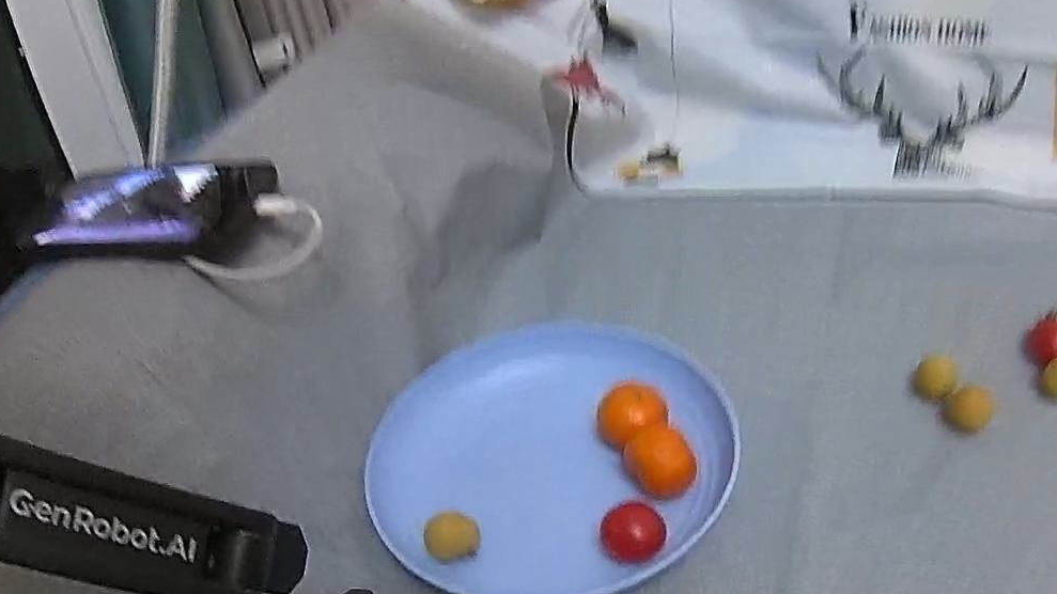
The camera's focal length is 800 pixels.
1. If the image were flipped only top to bottom, which side of the red tomato at 631,531 would the green fruit at 452,536 be on, left or right?
left
2. A person stands in front of the camera, facing it. Which of their hands, right or left, is farther from the printed white cloth at 976,93?
right
3. Were the wrist camera rolled upside down about its lens axis, would the green fruit at 452,536 show up to the left or right of the phone?
left
4. Hit the printed white cloth at 976,93 sideways toward the nearest side edge of the frame. Which way is that, left or right?
right
5. Measuring horizontal pixel position from the image's left edge, is the red tomato at 631,531 nearer to that edge than the phone?
no
